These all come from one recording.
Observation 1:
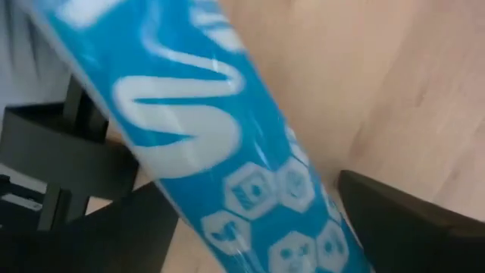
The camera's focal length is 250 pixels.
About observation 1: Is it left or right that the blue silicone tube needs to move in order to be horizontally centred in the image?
right

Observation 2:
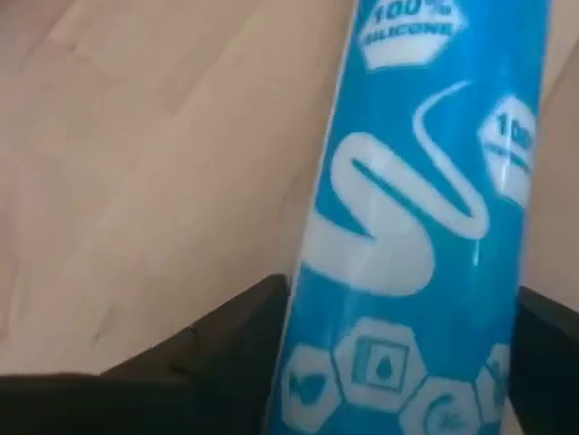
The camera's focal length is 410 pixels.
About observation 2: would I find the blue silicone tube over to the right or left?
right

